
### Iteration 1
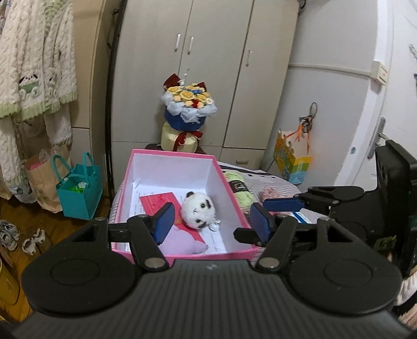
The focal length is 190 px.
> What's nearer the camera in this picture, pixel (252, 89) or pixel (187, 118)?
Pixel (187, 118)
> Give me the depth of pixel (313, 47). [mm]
About 929 mm

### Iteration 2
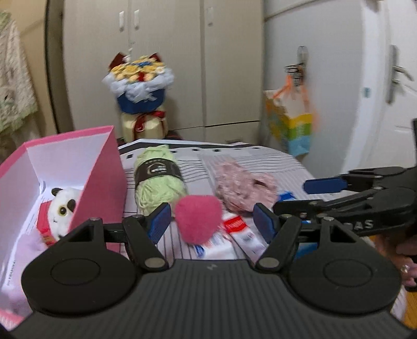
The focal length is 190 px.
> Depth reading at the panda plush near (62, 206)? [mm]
About 169 mm

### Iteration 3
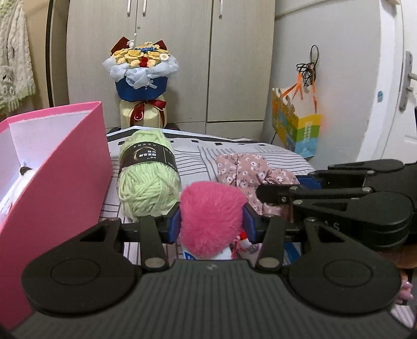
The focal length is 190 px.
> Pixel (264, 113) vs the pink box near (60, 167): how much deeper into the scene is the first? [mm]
About 954 mm
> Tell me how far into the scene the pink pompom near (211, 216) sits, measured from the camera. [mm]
About 132 mm
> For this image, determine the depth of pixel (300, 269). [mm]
About 52 mm

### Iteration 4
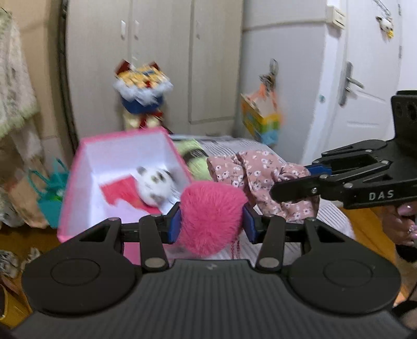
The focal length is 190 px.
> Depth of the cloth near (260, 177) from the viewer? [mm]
About 168 mm
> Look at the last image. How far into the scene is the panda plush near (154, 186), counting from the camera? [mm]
About 349 mm
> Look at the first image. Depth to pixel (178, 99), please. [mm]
About 813 mm
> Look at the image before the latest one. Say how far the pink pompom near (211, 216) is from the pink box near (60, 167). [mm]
About 123 mm
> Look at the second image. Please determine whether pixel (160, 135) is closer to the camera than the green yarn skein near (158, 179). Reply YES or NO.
NO
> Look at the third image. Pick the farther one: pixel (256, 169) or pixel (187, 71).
Pixel (187, 71)
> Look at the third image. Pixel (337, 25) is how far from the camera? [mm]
About 457 mm
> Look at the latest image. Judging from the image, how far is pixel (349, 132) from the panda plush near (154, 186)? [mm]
About 1048 mm
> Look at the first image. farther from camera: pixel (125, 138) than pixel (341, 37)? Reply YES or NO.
YES
